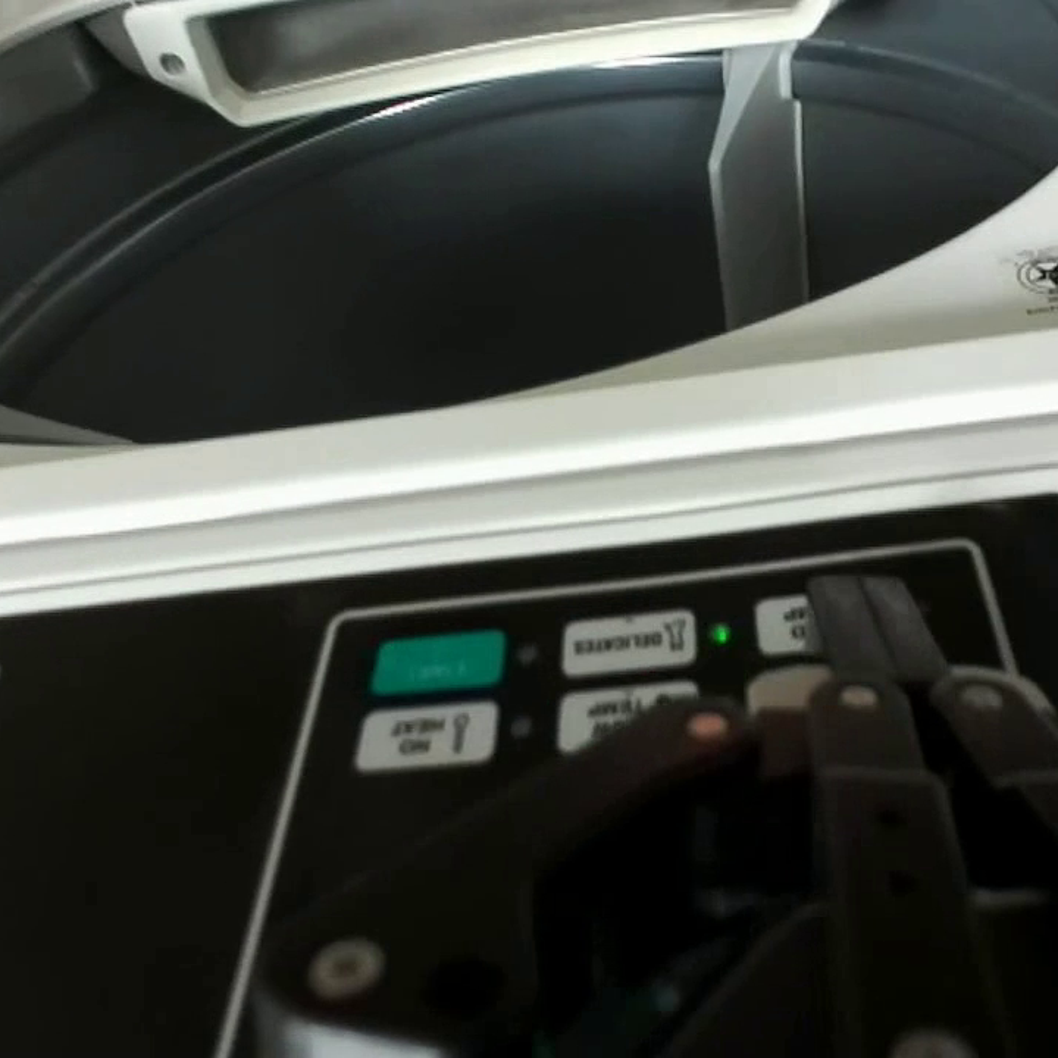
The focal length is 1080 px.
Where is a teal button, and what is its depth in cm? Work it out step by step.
Location: (437, 663)
Edges: (371, 671), (504, 656)
Span in the image = √((504 − 371)² + (671 − 656)²) = 134 px
Real span ≈ 2.4 cm
Distance = focal length × real span / span in the image = 1080 × 2.4 / 134 = 19.3 cm
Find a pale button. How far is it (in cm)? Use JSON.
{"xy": [782, 629], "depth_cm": 18.8}
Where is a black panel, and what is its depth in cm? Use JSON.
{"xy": [108, 794], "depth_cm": 18.4}
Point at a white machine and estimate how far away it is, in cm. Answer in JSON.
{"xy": [651, 428], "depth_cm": 22.7}
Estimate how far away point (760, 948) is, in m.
0.091
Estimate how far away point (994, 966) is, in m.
0.085
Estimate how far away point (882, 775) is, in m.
0.104
